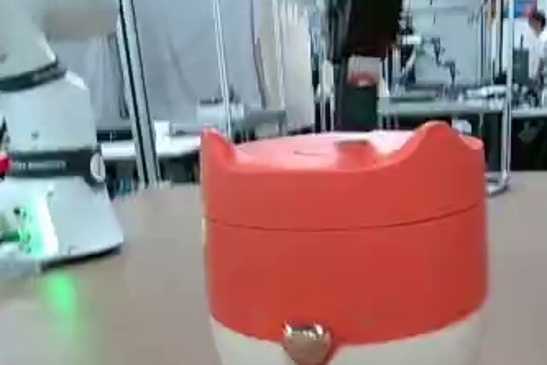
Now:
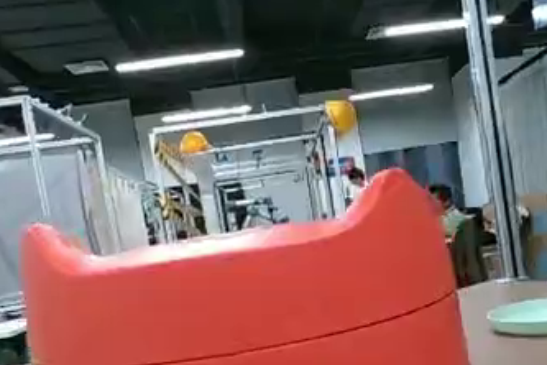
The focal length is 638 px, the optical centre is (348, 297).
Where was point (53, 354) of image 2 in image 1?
[213, 212]
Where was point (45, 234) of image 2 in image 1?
[217, 136]
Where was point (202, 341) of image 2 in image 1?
[296, 219]
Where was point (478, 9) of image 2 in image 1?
out of view
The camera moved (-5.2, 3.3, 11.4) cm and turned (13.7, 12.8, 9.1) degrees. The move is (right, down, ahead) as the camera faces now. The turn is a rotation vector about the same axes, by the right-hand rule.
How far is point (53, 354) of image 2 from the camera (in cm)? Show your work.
Same point in image 1: (213, 212)
Lens distortion: small
With the camera's turn undone = (213, 212) rotated by (-13.7, -12.8, -9.1) degrees = (53, 401)
Parallax in y = 401 − 354 = 47 px
Pixels from centre = 401 − 297 = 104 px
Depth = (focal length × move down − pixels from centre × move ahead) ÷ parallax = (638 × 3.3 − 104 × 11.4) ÷ 47 = (2105.4 − 1185.6) ÷ 47 = 919.8 ÷ 47 = 19.6 cm
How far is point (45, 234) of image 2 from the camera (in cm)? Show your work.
Same point in image 1: (217, 136)
Lens distortion: small
With the camera's turn undone = (217, 136) rotated by (-13.7, -12.8, -9.1) degrees = (51, 321)
Parallax in y = 321 − 234 = 87 px
Pixels from centre = 321 − 297 = 24 px
Depth = (focal length × move down − pixels from centre × move ahead) ÷ parallax = (638 × 3.3 − 24 × 11.4) ÷ 87 = (2105.4 − 273.6) ÷ 87 = 1831.8 ÷ 87 = 21.1 cm
